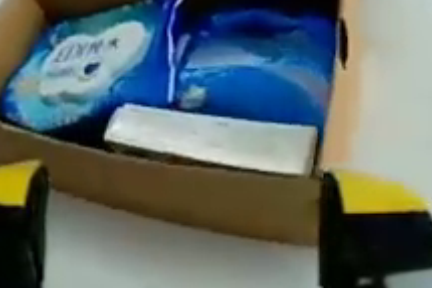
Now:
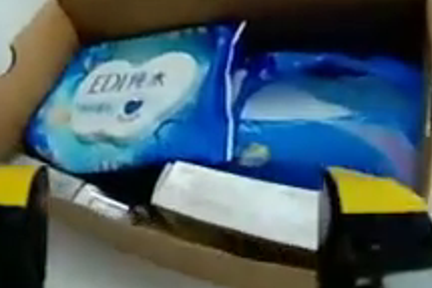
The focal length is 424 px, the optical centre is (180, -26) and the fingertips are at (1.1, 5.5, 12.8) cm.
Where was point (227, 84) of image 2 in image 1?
[169, 40]
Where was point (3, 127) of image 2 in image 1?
out of view
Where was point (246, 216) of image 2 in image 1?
[184, 142]
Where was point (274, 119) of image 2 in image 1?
[210, 66]
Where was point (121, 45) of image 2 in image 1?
[82, 21]
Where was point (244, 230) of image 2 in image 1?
[182, 154]
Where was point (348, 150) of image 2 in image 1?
[273, 87]
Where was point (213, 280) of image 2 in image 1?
[166, 219]
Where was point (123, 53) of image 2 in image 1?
[83, 27]
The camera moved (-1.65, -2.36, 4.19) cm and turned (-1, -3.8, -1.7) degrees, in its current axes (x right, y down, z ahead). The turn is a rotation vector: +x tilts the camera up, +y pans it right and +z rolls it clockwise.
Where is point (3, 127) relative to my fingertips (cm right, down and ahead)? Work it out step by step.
Same point in image 1: out of view, so can't triangulate
Depth by eye ≈ 28.6 cm
Right of the camera ≈ -13.4 cm
Down from the camera ≈ 11.6 cm
Offset = (right, down, depth) − fingertips = (-13.4, 11.6, 28.6) − (1.1, 5.5, 12.8) = (-14.5, 6.1, 15.8) cm
Between the fingers? no
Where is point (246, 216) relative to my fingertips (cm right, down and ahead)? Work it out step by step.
Same point in image 1: (184, 142)
Lens distortion: too large to triangulate
Depth by eye ≈ 16.3 cm
Right of the camera ≈ 2.9 cm
Down from the camera ≈ 10.6 cm
Offset = (right, down, depth) − fingertips = (2.9, 10.6, 16.3) − (1.1, 5.5, 12.8) = (1.8, 5.1, 3.5) cm
Between the fingers? no
